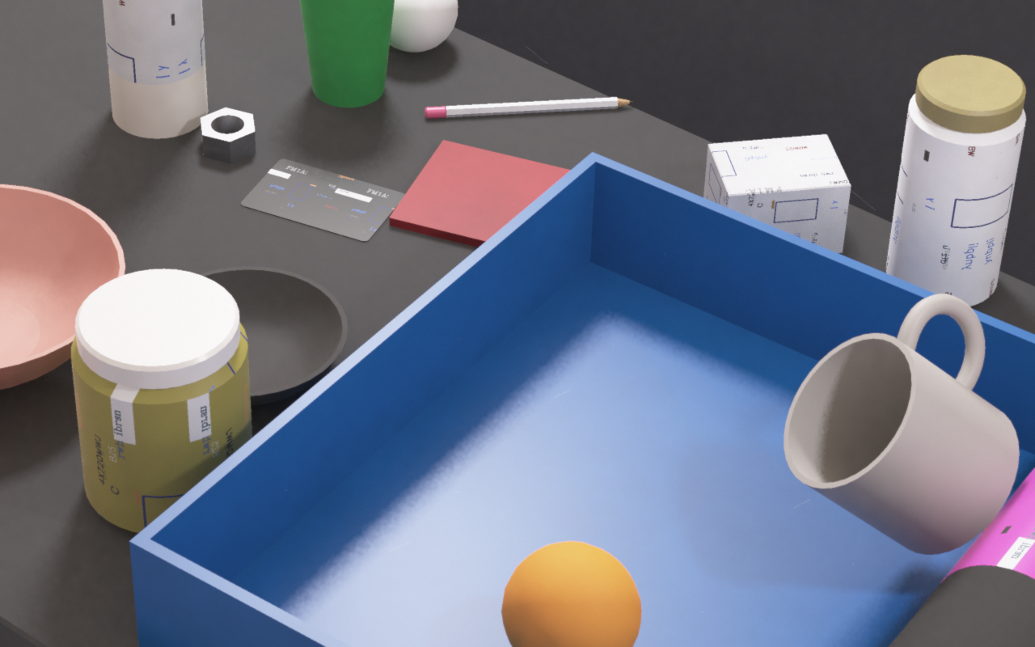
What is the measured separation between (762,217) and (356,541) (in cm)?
33.7

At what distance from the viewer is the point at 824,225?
1.561 metres

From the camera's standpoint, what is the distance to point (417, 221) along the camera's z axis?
1581 mm

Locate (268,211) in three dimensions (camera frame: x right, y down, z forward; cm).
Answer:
(-14.9, -6.7, 159.4)

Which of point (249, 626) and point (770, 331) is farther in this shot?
point (770, 331)

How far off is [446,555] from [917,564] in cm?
24.2

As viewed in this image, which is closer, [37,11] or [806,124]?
[37,11]

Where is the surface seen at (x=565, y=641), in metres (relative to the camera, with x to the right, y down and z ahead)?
(0.023, 0.150, 1.255)

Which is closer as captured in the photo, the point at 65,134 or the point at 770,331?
the point at 770,331

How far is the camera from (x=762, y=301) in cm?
149.5

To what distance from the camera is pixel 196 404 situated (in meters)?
1.317

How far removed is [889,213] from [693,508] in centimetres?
53.6

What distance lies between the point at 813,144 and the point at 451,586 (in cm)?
39.3

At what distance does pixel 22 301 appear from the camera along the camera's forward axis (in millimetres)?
1515

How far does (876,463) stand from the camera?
1261mm

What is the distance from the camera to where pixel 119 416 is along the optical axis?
4.326 feet

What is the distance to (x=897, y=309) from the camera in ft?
4.722
